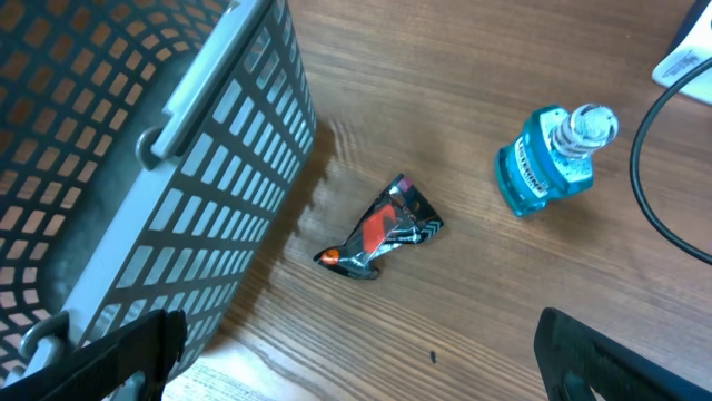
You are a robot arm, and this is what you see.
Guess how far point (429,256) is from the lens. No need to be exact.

About 0.41 meters from the camera.

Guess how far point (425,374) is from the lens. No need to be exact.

About 0.39 meters from the camera.

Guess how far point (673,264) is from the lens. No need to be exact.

About 0.38 meters from the camera.

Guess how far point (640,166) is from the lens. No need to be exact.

About 0.40 meters from the camera.

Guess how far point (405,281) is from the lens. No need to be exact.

About 0.41 meters from the camera.

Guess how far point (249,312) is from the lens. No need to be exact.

About 0.42 meters from the camera.

